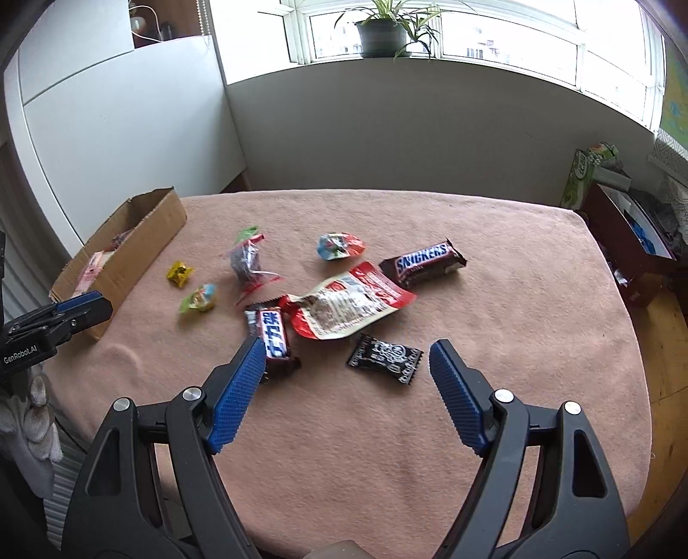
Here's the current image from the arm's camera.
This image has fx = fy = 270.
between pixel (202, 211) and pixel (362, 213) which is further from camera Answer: Pixel (202, 211) is deeper.
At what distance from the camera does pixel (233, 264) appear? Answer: 24.8cm or so.
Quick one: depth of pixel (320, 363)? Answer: Estimated at 19.5cm.
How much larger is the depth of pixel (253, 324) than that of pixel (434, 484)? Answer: The gap is 8.6cm.
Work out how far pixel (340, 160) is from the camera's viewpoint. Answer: Approximately 77.2cm.
